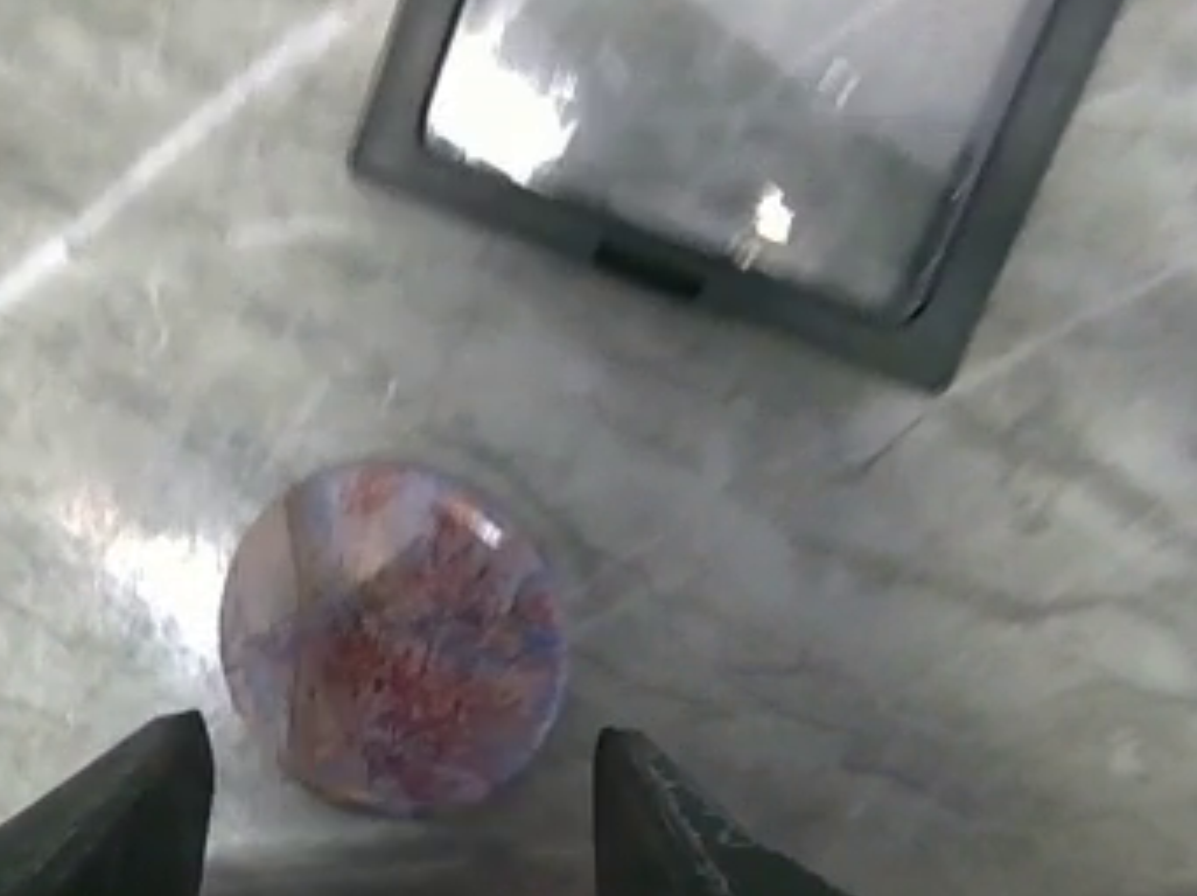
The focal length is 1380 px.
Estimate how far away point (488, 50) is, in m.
0.152
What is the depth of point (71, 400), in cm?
16.8
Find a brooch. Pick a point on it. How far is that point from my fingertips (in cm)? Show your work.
Where the fingertips would meet: pixel (395, 753), depth ≈ 14.9 cm
Brooch: pixel (393, 635), depth ≈ 16.6 cm
Forward = object depth - fingertip depth = 16.6 - 14.9 = 1.7 cm
Right of the fingertips ≈ -0.1 cm
Down from the fingertips ≈ -1.2 cm
Straight-line distance = sqrt(forward^2 + right^2 + down^2) = sqrt(1.7^2 + (-0.1)^2 + (-1.2)^2) = 2.1 cm
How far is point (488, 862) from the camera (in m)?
0.178
